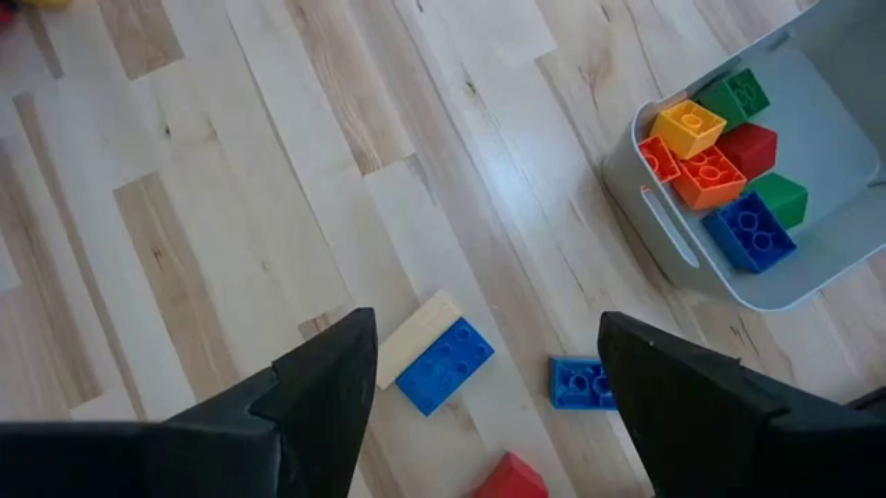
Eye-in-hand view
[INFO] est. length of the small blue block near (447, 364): 6.3 cm
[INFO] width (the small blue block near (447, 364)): 3.1 cm
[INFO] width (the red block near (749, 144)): 3.5 cm
